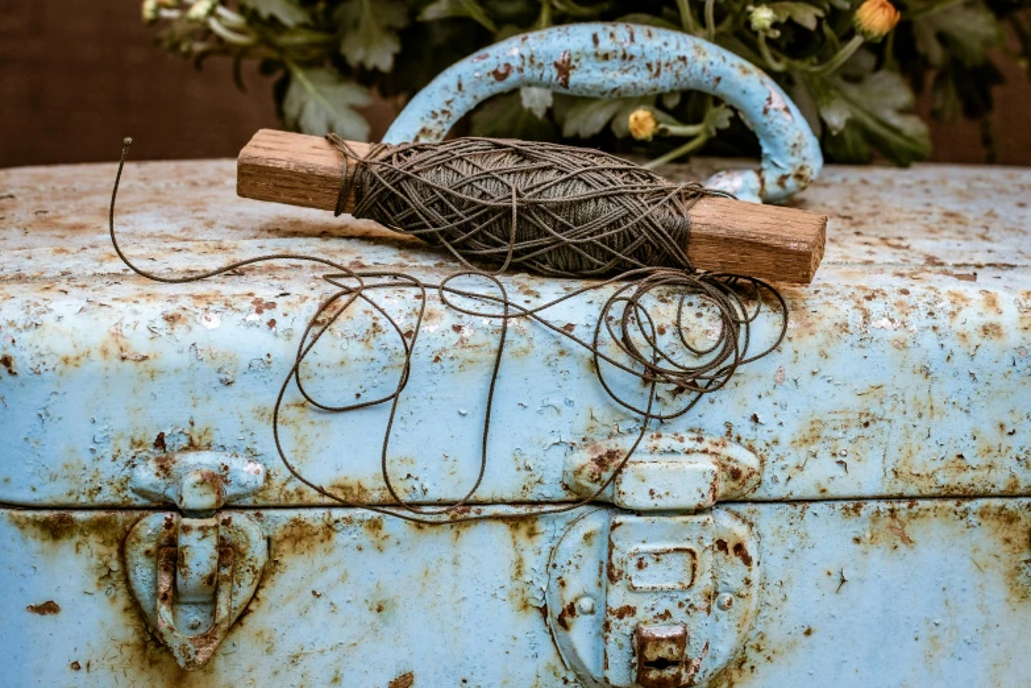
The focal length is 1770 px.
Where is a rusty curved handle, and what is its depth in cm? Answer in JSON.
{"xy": [628, 78], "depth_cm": 50.5}
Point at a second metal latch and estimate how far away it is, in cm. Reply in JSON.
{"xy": [194, 550], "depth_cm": 41.8}
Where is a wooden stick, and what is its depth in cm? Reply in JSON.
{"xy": [710, 216], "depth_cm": 44.0}
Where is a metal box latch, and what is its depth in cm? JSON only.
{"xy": [656, 567], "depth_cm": 43.5}
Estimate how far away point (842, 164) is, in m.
0.630
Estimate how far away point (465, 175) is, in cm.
45.0
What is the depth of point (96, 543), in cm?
42.2
